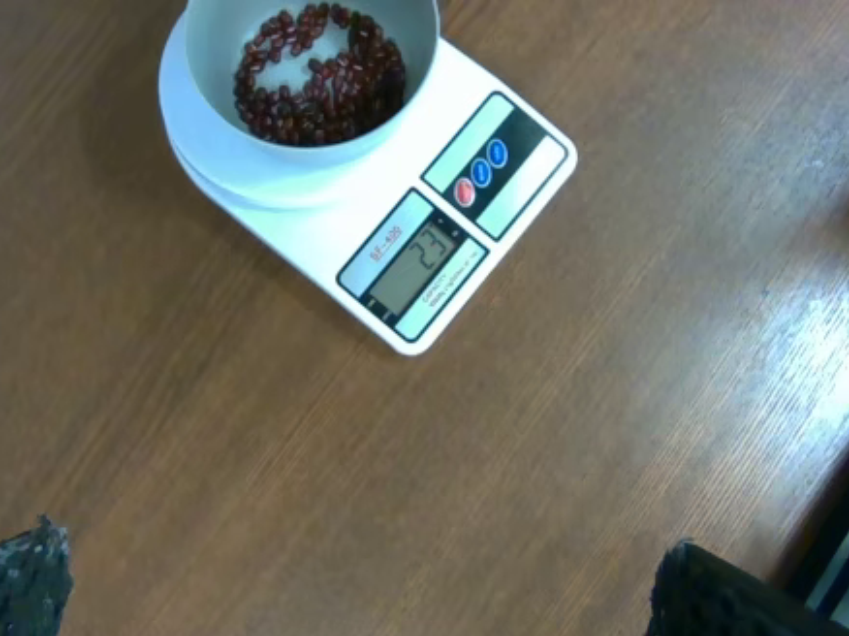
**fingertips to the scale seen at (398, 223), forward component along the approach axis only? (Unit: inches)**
around 10.5 in

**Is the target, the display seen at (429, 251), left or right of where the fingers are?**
right

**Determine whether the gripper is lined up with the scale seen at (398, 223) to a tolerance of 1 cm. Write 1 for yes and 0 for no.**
0

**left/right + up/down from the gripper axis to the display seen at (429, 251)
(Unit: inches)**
1.2 in right, 1.2 in down

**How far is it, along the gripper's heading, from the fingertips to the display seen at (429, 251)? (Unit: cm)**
around 26.1 cm

